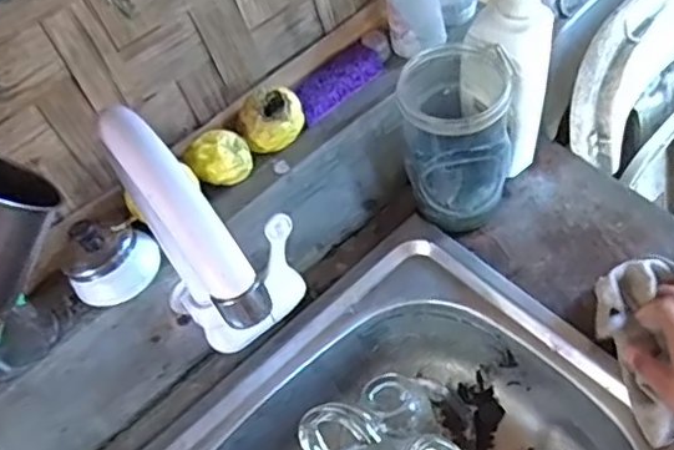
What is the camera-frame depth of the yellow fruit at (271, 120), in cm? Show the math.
Edges: (237, 120), (306, 120)
Actual size across the view ≈ 6.0 cm
Size in the image = 306 − 237 = 69 px
Focal length ≈ 690 px
Depth = focal length × actual size ÷ size in the image = 690 × 6.0 ÷ 69 = 60.0 cm
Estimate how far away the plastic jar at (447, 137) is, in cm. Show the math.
Edges: (457, 42), (451, 233)
Actual size across the view ≈ 18.1 cm
Size in the image = √((457 − 451)² + (233 − 42)²) = 191 px
Depth = focal length × actual size ÷ size in the image = 690 × 18.1 ÷ 191 = 65.4 cm
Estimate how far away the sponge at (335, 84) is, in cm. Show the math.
Edges: (302, 107), (386, 43)
Actual size across the view ≈ 9.6 cm
Size in the image = √((386 − 302)² + (107 − 43)²) = 106 px
Depth = focal length × actual size ÷ size in the image = 690 × 9.6 ÷ 106 = 62.5 cm
